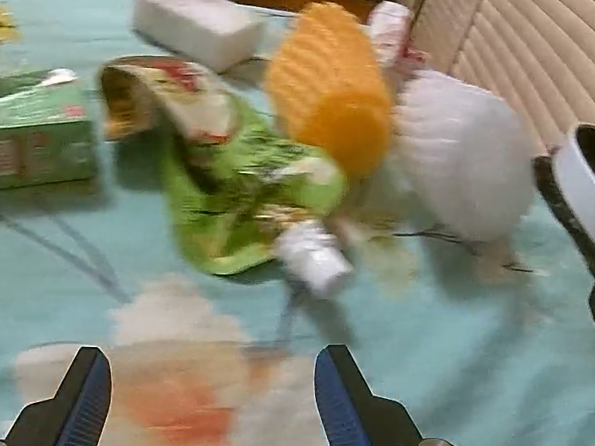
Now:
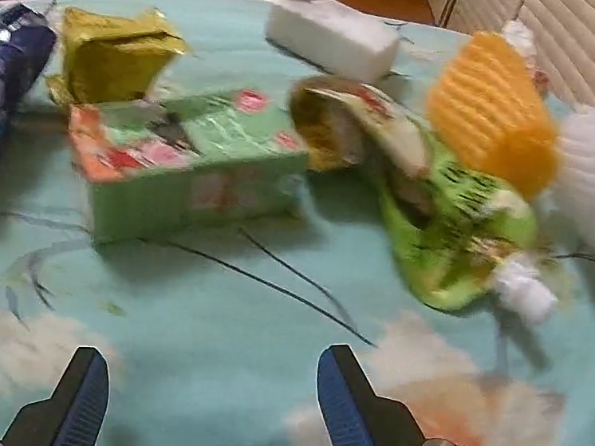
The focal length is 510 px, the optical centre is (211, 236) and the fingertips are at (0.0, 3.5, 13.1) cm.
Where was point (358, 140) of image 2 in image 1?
[154, 110]
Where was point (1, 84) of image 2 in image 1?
out of view
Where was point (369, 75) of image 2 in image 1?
[221, 58]
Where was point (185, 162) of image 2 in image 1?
out of view
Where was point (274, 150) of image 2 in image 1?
[58, 119]
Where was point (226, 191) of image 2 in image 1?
[20, 158]
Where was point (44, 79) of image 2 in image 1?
out of view
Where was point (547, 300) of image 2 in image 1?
[335, 269]
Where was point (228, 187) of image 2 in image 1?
[20, 153]
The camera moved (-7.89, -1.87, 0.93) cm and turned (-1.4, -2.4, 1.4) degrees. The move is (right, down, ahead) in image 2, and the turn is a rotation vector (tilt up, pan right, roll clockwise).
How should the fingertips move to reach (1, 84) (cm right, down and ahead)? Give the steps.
Same point in image 1: out of view, so can't triangulate
Estimated depth ≈ 18.5 cm
Right of the camera ≈ -8.4 cm
Down from the camera ≈ -6.1 cm
From the fingertips = (right, down, depth) − fingertips = (-8.4, -6.1, 18.5) − (0.0, 3.5, 13.1) = (-8.4, -9.6, 5.4) cm
Between the fingers? no
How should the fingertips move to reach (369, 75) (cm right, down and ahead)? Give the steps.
Same point in image 1: (221, 58)
Lens distortion: too large to triangulate
Estimated depth ≈ 28.5 cm
Right of the camera ≈ 9.5 cm
Down from the camera ≈ -9.7 cm
From the fingertips = (right, down, depth) − fingertips = (9.5, -9.7, 28.5) − (0.0, 3.5, 13.1) = (9.5, -13.2, 15.4) cm
Between the fingers? no
